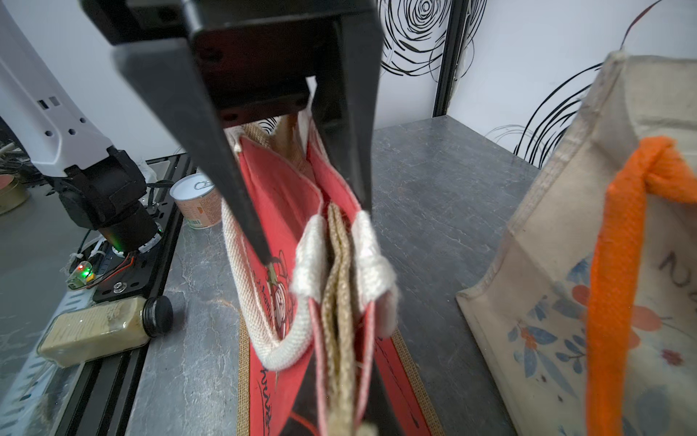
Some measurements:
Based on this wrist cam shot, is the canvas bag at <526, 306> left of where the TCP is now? No.
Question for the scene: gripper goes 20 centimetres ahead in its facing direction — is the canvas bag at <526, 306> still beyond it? No.
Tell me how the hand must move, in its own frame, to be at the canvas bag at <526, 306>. 17.0 centimetres to the right, 8.3 centimetres down, 10.7 centimetres forward.
